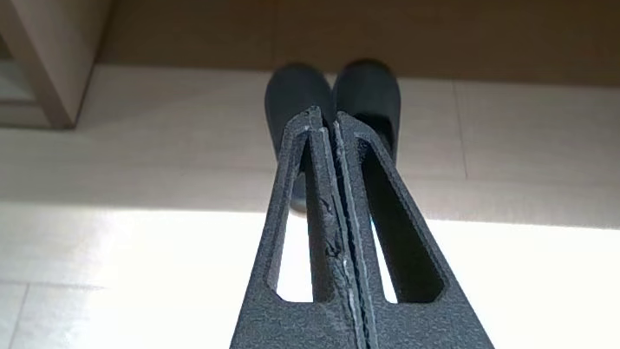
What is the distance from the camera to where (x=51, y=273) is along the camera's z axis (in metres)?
0.753

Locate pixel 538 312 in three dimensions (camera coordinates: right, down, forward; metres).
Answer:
(0.298, 0.180, 0.754)

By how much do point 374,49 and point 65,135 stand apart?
0.527 metres

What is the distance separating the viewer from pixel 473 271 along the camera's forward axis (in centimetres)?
77.7

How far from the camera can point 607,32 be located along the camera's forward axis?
100.5cm

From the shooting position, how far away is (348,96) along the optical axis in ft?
2.816

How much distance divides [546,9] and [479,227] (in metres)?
0.472

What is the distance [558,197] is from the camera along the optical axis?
84.0 cm

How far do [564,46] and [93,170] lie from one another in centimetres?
81.5

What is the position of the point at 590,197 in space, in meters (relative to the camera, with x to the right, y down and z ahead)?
(0.410, 0.033, 0.842)

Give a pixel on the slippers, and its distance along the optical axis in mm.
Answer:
(368,88), 854 mm

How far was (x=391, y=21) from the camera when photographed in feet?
3.268

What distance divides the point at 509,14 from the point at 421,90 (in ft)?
0.822

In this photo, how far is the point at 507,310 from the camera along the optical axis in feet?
2.478

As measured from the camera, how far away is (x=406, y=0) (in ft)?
3.358
